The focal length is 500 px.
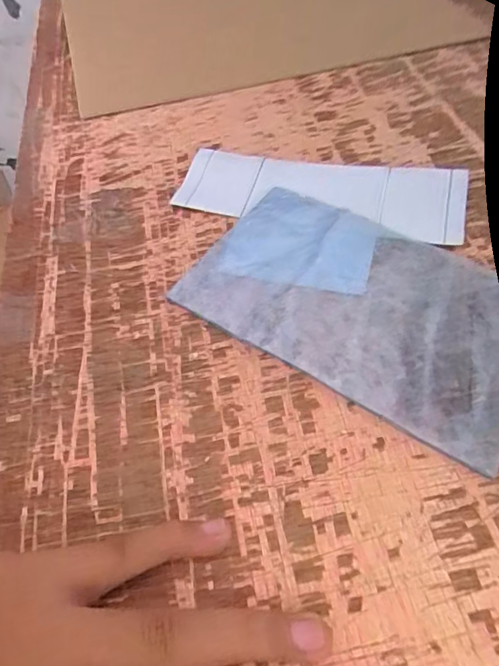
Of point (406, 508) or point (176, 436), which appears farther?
point (176, 436)

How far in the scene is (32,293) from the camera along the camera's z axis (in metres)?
0.271

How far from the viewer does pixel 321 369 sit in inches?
8.95

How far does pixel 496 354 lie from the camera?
0.226m

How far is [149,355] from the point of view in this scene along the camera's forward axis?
0.787 ft

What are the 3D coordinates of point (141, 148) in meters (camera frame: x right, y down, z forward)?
(-0.075, -0.129, 0.348)

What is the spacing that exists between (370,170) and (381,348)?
0.136 meters

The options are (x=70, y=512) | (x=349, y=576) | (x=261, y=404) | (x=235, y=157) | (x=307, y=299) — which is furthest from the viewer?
(x=235, y=157)

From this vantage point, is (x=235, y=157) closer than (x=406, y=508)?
No

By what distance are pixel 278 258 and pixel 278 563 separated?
0.153 metres

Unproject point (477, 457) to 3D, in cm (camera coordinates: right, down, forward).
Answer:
(9.1, 5.0, 19.8)

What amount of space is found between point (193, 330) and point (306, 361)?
0.059 meters

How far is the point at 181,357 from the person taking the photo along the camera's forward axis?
0.780 ft

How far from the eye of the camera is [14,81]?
92.0 centimetres

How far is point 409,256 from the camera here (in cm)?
26.6

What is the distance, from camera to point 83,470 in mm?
208

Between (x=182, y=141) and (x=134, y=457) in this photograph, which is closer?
(x=134, y=457)

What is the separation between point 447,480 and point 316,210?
166mm

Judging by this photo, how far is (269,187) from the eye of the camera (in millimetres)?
307

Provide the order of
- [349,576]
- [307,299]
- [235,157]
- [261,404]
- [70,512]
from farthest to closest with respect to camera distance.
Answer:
[235,157] → [307,299] → [261,404] → [70,512] → [349,576]

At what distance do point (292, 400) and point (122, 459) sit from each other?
77 mm

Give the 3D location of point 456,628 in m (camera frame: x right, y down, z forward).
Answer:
(0.069, 0.099, 0.165)

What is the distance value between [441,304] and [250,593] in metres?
0.157
